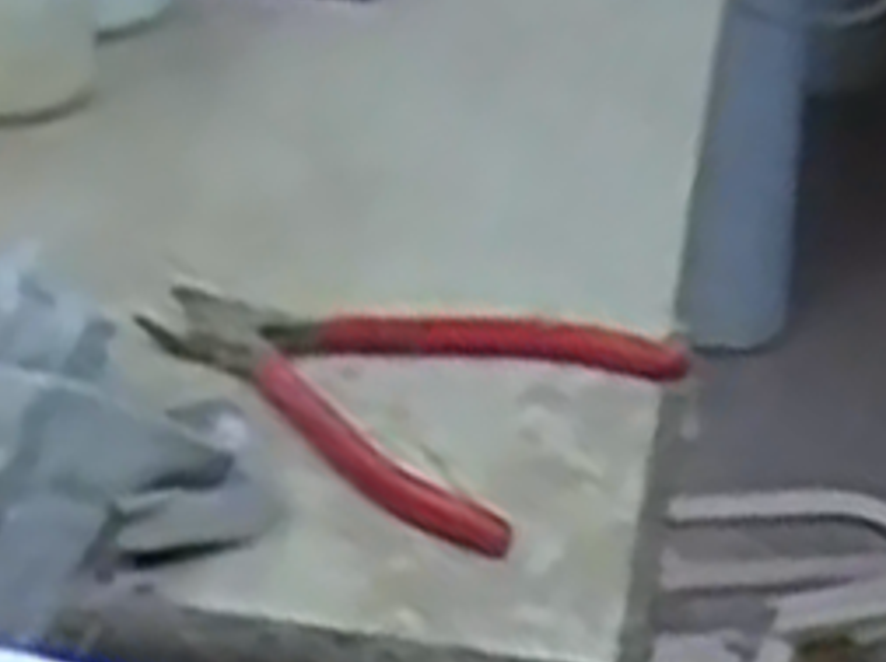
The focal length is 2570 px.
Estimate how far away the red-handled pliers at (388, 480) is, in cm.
71.3
